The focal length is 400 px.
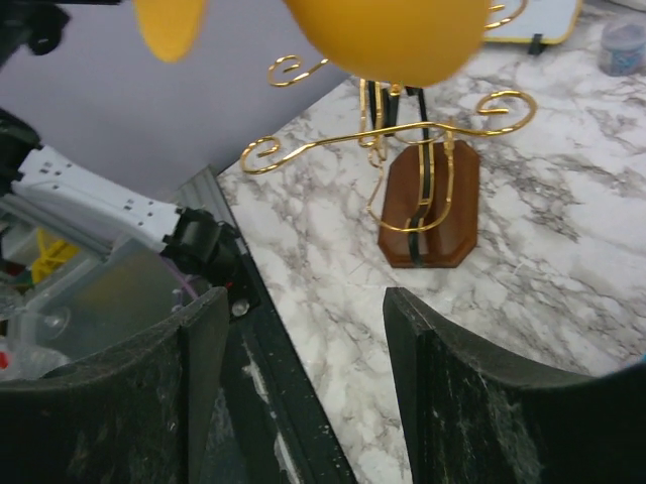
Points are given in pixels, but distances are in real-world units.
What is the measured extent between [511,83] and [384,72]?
52.7 cm

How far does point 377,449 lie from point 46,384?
0.461 m

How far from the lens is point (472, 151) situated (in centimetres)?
59.0

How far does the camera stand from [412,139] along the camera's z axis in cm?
66.3

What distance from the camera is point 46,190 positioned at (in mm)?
492

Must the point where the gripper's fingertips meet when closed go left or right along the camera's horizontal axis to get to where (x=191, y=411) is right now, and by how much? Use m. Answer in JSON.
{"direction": "left", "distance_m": 0.028}

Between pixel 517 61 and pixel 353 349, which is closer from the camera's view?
pixel 353 349

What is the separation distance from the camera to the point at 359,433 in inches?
18.66

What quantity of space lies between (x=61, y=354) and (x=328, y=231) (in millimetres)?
573

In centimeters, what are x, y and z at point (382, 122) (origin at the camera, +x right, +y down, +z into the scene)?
(5.3, -11.2, 36.7)

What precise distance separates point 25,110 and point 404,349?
78.7cm

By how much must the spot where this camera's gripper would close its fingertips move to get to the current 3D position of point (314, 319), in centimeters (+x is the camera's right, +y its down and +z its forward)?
(-0.8, 9.1, 42.6)

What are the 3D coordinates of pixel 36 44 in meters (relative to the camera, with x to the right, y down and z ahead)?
(-0.243, -0.168, 0.331)

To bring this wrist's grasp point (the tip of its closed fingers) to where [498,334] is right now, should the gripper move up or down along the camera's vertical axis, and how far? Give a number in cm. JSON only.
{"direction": "down", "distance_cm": 8.8}

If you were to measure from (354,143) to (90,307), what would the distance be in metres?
0.625

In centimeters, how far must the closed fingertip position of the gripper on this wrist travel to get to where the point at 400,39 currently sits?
13.4

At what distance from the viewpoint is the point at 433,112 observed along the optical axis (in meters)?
0.675

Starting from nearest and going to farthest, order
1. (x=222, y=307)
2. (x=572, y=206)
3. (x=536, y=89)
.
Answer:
(x=222, y=307) → (x=572, y=206) → (x=536, y=89)

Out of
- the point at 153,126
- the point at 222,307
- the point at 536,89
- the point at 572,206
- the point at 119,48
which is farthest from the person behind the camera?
the point at 153,126

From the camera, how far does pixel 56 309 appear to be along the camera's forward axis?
85.1cm

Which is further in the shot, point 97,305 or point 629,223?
point 97,305

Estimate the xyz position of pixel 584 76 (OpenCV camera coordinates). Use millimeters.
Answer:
(387, -250, 584)

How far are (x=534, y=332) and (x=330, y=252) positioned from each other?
11.83 inches

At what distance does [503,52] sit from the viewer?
0.674 meters

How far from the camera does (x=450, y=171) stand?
56.1 centimetres

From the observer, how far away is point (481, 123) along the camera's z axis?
0.621m
